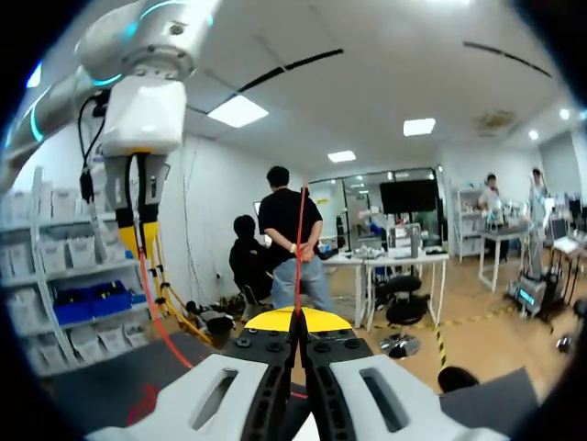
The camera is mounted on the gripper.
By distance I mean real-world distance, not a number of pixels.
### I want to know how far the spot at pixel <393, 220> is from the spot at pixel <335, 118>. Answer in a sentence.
Taking depth into account, the spot at pixel <393, 220> and the spot at pixel <335, 118> are 1.80m apart.

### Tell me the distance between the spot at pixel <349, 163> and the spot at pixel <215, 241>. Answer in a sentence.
Measured in 3D, the distance from the spot at pixel <349, 163> to the spot at pixel <215, 241> is 4.06m.

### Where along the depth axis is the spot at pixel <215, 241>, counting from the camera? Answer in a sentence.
The camera sees the spot at pixel <215, 241> at a depth of 2.73m.

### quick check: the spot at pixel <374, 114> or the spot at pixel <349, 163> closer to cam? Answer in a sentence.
Between the spot at pixel <374, 114> and the spot at pixel <349, 163>, the lens is nearest to the spot at pixel <374, 114>.

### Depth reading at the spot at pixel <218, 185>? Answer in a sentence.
The distance between the lens and the spot at pixel <218, 185> is 2.90m.

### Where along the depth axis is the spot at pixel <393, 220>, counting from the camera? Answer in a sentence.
The camera is separated from the spot at pixel <393, 220> by 2.72m.

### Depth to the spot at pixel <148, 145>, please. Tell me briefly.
The spot at pixel <148, 145> sits 0.11m from the camera.

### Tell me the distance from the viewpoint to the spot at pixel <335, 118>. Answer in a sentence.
The camera sees the spot at pixel <335, 118> at a depth of 2.62m.

